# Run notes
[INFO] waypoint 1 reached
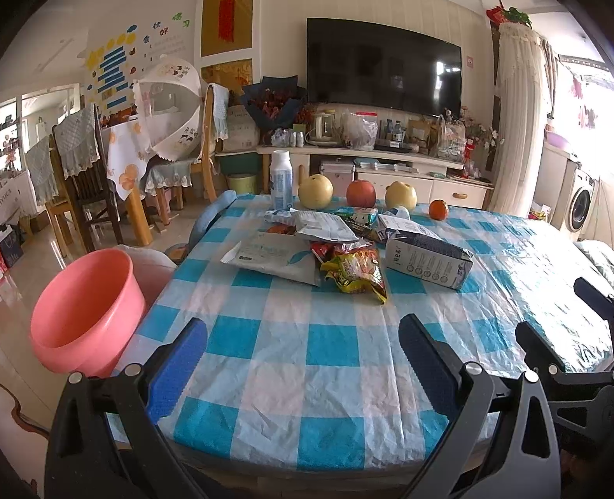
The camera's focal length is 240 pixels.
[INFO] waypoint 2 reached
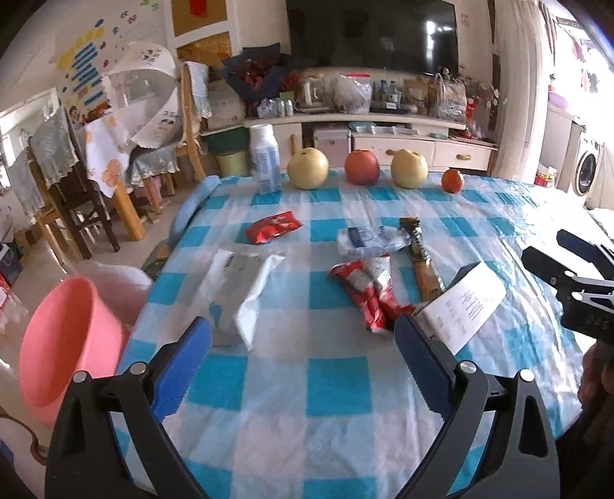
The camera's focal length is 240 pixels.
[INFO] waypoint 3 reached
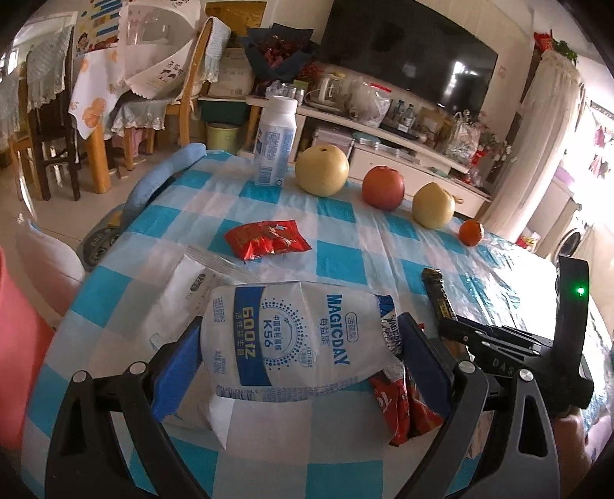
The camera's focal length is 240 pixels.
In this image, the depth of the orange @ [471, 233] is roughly 14.6 in.
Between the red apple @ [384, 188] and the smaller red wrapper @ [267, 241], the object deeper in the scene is the red apple.
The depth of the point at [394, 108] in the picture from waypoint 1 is 56.5 in.
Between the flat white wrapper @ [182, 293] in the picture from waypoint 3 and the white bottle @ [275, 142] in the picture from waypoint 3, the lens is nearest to the flat white wrapper.
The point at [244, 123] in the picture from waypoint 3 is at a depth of 48.6 in.
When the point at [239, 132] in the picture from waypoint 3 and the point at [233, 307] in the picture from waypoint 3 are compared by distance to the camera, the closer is the point at [233, 307] in the picture from waypoint 3.
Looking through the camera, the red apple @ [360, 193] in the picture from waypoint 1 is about 20.9 in away.
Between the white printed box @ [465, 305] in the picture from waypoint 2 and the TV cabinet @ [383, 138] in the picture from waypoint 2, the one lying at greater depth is the TV cabinet.
